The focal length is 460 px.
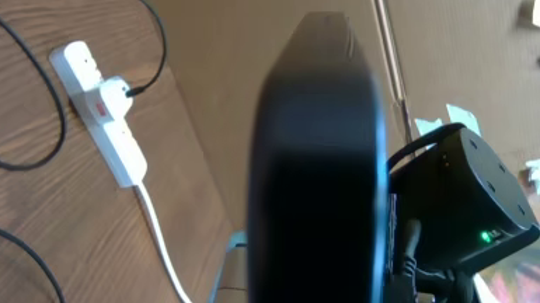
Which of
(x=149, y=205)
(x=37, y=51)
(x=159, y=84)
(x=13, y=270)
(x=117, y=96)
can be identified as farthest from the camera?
(x=159, y=84)

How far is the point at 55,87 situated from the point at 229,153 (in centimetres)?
48.2

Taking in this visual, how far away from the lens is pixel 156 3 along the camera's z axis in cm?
91.4

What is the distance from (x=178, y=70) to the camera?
0.959 meters

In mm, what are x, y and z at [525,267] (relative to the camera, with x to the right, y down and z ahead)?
(620, 281, 1064)

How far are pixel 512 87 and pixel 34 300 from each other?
89.5cm

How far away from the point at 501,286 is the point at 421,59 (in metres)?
0.617

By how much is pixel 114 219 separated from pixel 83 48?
0.758 ft

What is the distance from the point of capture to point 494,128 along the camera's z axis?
36.86 inches

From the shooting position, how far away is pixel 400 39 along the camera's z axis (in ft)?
2.914

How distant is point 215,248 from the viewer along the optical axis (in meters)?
0.947

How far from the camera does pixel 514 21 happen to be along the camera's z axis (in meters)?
0.853

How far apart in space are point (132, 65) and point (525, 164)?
2.713 ft

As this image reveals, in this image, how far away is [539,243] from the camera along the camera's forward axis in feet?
3.390

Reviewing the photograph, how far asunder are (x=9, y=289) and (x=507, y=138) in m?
0.917

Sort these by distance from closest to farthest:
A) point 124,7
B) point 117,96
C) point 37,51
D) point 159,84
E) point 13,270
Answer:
point 13,270 < point 37,51 < point 117,96 < point 124,7 < point 159,84

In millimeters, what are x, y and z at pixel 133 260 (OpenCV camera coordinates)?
(-191, 153, 651)

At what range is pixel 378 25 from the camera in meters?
0.882

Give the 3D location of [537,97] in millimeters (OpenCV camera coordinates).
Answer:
(550, -111, 903)

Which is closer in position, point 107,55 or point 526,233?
point 526,233

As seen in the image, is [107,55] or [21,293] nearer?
[21,293]

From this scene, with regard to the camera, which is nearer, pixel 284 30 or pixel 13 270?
pixel 13 270

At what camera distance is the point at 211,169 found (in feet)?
3.400
